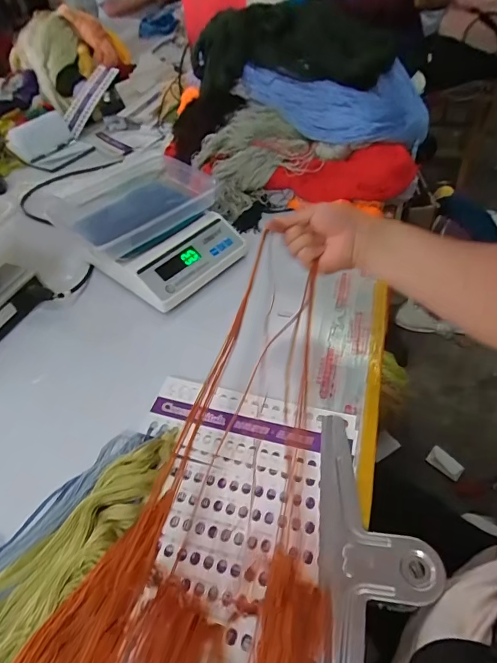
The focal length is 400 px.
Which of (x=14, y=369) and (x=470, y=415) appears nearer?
(x=14, y=369)

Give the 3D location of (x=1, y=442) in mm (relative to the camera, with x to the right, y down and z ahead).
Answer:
(-306, 138, 492)

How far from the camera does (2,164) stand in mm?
947

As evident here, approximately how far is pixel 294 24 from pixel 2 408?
32.70 inches

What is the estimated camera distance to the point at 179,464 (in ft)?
1.446

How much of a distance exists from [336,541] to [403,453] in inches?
28.67

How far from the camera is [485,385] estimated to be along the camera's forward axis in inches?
44.55

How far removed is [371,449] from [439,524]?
191 millimetres

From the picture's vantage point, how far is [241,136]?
0.720 meters

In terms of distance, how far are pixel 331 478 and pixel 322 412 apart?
0.080 meters

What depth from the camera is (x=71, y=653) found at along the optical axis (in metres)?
0.318

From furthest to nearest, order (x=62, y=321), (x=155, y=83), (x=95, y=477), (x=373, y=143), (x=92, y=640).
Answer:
(x=155, y=83) → (x=373, y=143) → (x=62, y=321) → (x=95, y=477) → (x=92, y=640)

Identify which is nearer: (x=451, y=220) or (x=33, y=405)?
(x=33, y=405)

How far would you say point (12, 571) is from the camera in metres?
0.375

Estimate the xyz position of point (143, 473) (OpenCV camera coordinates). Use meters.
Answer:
(-0.110, 0.149, 0.417)

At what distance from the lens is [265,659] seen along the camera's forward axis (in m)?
0.278

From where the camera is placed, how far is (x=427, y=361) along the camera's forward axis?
119.1cm

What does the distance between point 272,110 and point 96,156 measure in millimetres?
489

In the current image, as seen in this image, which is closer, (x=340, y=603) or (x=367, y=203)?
(x=340, y=603)

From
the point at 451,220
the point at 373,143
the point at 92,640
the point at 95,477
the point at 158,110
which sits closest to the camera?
the point at 92,640

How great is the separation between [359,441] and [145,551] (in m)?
0.248

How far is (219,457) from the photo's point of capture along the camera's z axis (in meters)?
0.444

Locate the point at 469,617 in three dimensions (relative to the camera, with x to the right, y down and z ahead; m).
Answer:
(0.171, 0.221, 0.307)
